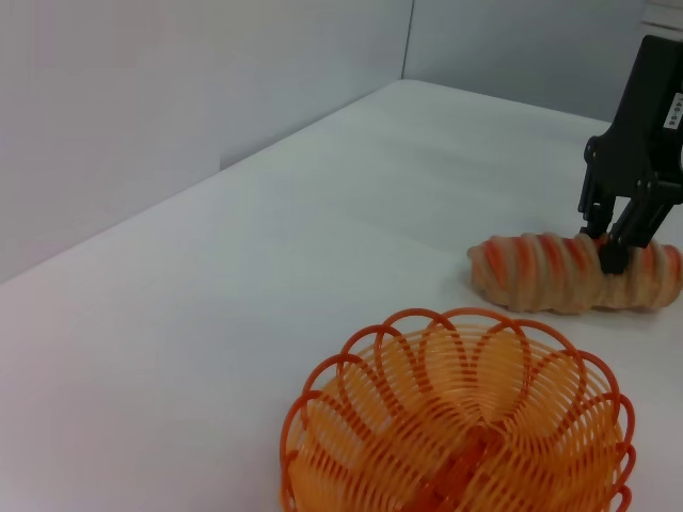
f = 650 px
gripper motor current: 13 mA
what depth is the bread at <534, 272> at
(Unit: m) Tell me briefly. About 0.391 metres from the camera.
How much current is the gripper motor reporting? 13 mA
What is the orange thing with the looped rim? A woven basket
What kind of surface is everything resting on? A plain white surface
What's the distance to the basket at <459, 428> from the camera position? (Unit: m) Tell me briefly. It's about 0.304 metres away.
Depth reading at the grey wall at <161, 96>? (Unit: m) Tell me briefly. It's roughly 0.456 metres from the lens.
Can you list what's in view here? An orange woven basket, a tan and reddish striped roll-shaped item, and a black robot gripper.
